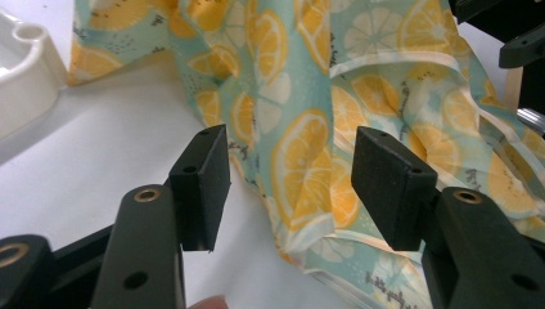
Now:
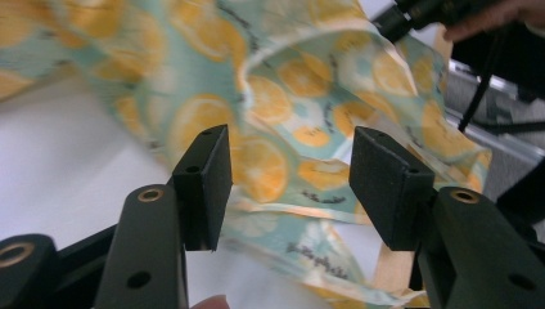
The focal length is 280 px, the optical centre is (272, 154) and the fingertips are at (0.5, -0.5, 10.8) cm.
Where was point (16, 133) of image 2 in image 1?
[97, 116]
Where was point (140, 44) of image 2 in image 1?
[235, 40]
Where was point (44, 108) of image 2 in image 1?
[127, 93]
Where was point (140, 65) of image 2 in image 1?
[231, 61]
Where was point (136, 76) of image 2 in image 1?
[227, 72]
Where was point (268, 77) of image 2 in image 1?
[345, 90]
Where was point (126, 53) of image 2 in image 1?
[222, 48]
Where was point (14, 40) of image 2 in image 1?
[127, 23]
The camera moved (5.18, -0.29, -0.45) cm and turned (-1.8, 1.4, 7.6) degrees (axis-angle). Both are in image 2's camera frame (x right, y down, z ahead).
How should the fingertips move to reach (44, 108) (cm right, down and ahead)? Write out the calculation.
In image 1: (127, 93)
Lens distortion: small
With the camera's turn undone = (127, 93) rotated by (1.8, -1.4, -7.6) degrees = (110, 103)
Disparity in x = 110 − 44 = 66 px
Pixels from centre = 110 − 272 = -162 px
Depth = (focal length × move right − pixels from centre × move ahead) ÷ disparity = (280 × 5.18 − (-162) × (-0.45)) ÷ 66 = (1450.4 − 72.9) ÷ 66 = 1377.5 ÷ 66 = 20.9 cm
Right of the camera ≈ -17.3 cm
Down from the camera ≈ -3.5 cm
Offset = (right, down, depth) − fingertips = (-17.3, -3.5, 20.9) − (0.5, -0.5, 10.8) = (-17.8, -3.0, 10.1) cm
Is that point where the fingertips would close? no
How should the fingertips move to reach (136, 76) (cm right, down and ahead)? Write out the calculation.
In image 1: (227, 72)
Lens distortion: small
With the camera's turn undone = (227, 72) rotated by (1.8, -1.4, -7.6) degrees = (208, 69)
Disparity in x = 208 − 136 = 72 px
Pixels from centre = 208 − 272 = -64 px
Depth = (focal length × move right − pixels from centre × move ahead) ÷ disparity = (280 × 5.18 − (-64) × (-0.45)) ÷ 72 = (1450.4 − 28.8) ÷ 72 = 1421.6 ÷ 72 = 19.7 cm
Right of the camera = (x − centre x) × depth ÷ focal length = (136 − 272) × 19.7 ÷ 280 = -9.6 cm
Down from the camera = (y − centre y) × depth ÷ focal length = (76 − 154) × 19.7 ÷ 280 = -5.5 cm
Offset = (right, down, depth) − fingertips = (-9.6, -5.5, 19.7) − (0.5, -0.5, 10.8) = (-10.1, -5.0, 8.9) cm
Is that point where the fingertips would close? no
